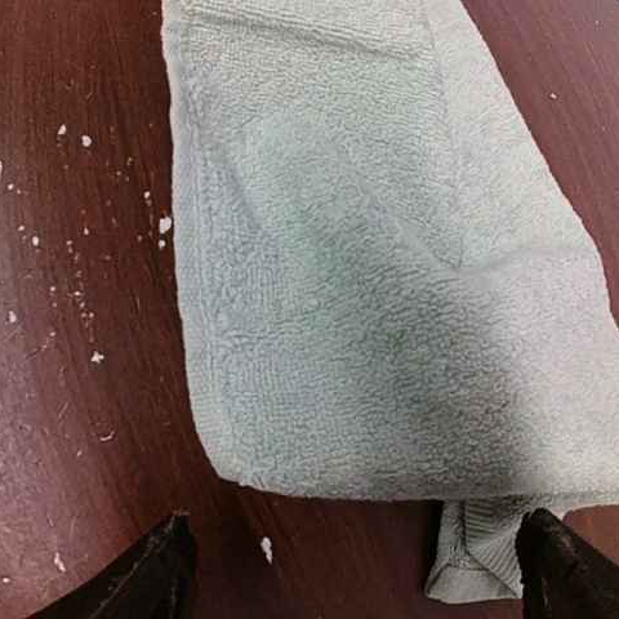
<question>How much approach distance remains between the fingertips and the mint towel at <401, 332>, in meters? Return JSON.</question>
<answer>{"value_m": 0.044}</answer>
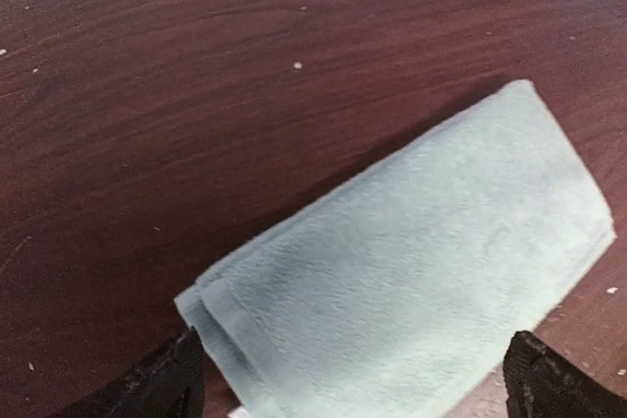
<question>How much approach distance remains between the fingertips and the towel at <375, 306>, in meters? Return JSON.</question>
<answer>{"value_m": 0.061}</answer>
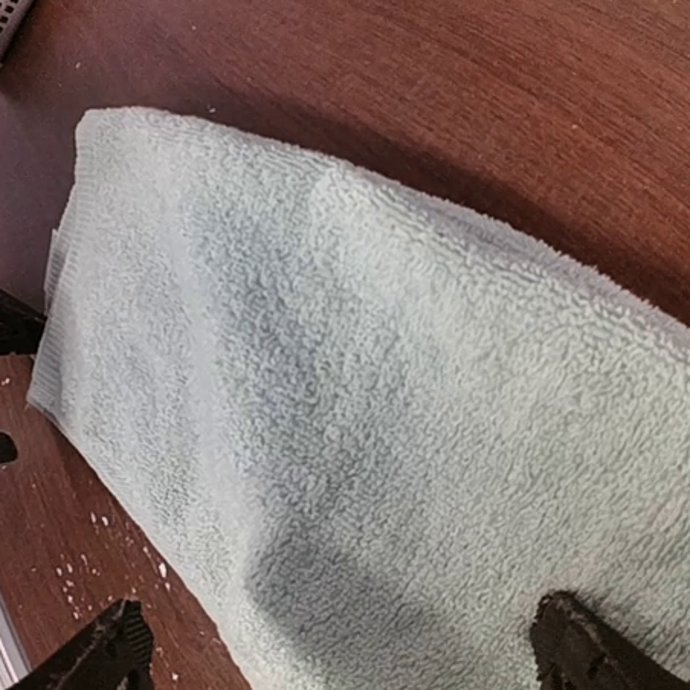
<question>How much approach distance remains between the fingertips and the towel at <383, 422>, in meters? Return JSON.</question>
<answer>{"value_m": 0.029}</answer>
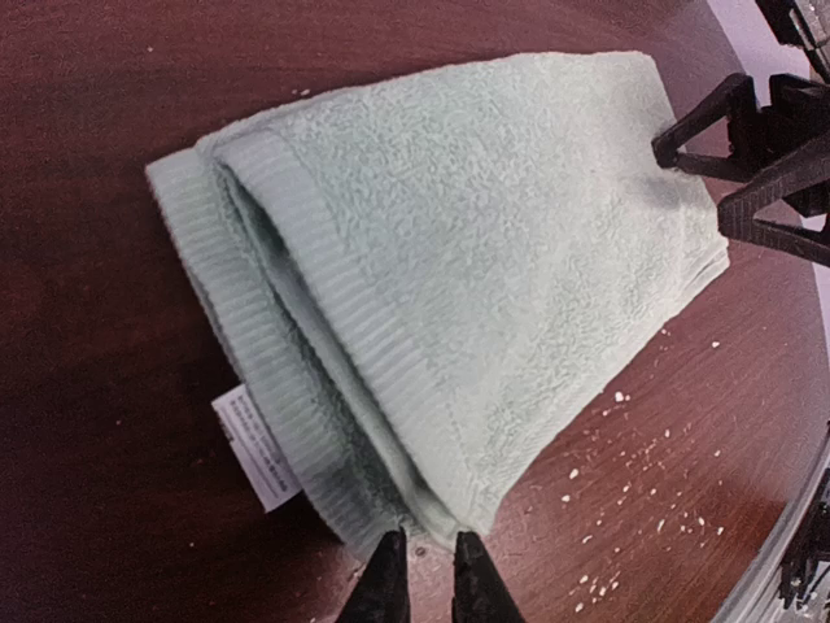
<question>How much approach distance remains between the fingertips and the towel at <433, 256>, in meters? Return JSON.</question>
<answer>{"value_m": 0.048}</answer>
